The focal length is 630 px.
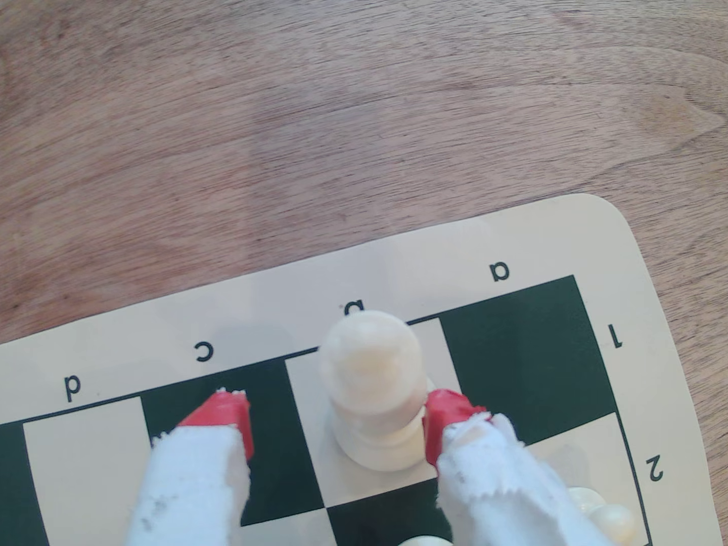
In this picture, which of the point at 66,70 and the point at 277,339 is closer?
the point at 277,339

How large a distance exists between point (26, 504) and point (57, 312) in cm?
5.4

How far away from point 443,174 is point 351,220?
0.091 ft

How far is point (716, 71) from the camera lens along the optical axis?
182 millimetres

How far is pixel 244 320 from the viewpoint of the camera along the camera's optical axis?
0.148m

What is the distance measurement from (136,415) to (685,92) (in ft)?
0.638

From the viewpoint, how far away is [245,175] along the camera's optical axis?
0.533 feet

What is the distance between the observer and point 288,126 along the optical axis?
0.550 ft

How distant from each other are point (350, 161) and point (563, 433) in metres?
0.089

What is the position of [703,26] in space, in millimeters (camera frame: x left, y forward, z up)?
(-133, 190, 98)

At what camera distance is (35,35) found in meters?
0.184

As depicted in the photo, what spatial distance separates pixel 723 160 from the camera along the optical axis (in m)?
0.168

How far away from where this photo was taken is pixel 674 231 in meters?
0.159

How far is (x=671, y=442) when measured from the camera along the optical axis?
0.138 meters

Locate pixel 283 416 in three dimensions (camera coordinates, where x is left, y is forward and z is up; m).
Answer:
(0.019, 0.141, -0.033)

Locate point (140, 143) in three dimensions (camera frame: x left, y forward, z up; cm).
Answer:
(6.4, 16.6, 3.8)

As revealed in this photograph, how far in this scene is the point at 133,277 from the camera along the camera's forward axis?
152 mm

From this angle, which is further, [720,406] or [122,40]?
[122,40]

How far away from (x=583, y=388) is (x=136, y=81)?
15.6 cm

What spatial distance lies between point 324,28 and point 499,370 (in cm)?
11.5
